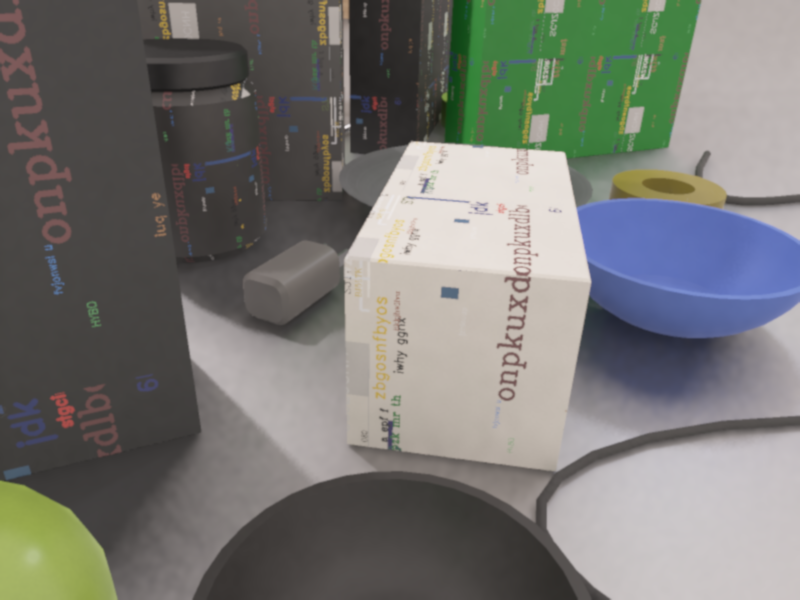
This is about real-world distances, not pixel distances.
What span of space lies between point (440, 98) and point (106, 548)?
518 mm

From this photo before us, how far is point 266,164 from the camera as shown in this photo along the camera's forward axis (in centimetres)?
41.5

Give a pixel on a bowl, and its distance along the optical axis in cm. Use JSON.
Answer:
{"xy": [688, 264], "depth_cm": 33.5}

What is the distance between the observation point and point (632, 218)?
343mm

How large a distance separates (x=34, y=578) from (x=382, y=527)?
3.31 inches

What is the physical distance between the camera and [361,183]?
41.4 centimetres

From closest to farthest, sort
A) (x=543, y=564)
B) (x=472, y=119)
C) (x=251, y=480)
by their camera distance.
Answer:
(x=543, y=564) < (x=251, y=480) < (x=472, y=119)

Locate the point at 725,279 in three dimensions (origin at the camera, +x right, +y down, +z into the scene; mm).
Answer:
(159, -10, 322)

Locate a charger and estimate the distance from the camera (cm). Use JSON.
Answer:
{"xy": [292, 281], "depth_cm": 28.4}

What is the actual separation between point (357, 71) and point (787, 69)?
77.5cm

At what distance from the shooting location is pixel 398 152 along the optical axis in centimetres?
46.1

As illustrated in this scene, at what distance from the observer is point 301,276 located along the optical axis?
0.29m

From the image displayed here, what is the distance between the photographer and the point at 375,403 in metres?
0.21

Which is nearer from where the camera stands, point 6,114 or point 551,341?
point 6,114

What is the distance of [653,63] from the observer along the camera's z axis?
20.44 inches

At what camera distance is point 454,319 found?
0.633 ft

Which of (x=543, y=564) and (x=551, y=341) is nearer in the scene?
(x=543, y=564)

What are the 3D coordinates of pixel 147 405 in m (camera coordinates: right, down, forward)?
(-0.081, 0.034, 0.212)

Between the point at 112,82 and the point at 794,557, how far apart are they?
8.86 inches
